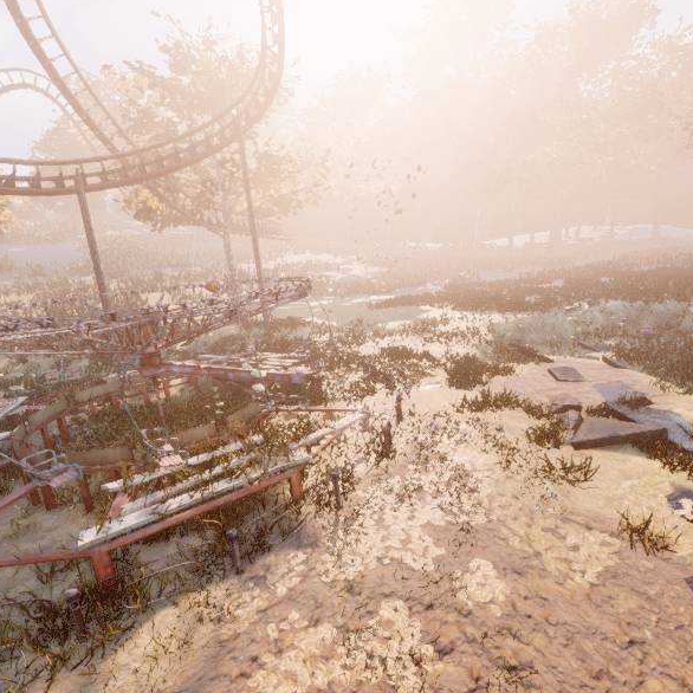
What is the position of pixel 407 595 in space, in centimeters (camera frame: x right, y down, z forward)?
(83, 333, 518)

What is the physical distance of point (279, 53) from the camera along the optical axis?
19.4 metres

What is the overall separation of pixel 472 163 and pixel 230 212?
37775 millimetres

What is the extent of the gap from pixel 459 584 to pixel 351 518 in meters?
2.12

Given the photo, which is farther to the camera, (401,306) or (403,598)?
(401,306)

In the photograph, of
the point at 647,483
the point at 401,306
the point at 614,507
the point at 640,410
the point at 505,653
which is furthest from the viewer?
the point at 401,306

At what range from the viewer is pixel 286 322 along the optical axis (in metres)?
23.8

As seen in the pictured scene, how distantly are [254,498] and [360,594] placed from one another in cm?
311

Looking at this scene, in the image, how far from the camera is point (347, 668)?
4.42m

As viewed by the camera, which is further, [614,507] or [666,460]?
[666,460]

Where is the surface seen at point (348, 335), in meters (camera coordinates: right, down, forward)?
(0.13, -0.65, 20.85)

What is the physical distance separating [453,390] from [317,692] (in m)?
9.20

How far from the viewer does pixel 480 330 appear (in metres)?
17.5

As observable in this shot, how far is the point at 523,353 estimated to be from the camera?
15546mm

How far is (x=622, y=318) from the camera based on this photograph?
18.0 m

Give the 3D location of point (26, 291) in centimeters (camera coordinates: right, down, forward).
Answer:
(-3006, -523, 3618)

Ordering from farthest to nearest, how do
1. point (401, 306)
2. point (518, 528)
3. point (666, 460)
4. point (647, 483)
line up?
point (401, 306), point (666, 460), point (647, 483), point (518, 528)

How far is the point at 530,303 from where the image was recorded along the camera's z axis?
910 inches

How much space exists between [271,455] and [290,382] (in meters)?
6.02

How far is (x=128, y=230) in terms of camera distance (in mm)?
79824

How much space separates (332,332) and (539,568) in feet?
54.9

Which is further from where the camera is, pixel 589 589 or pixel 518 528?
pixel 518 528

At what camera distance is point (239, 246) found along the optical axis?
69846 millimetres
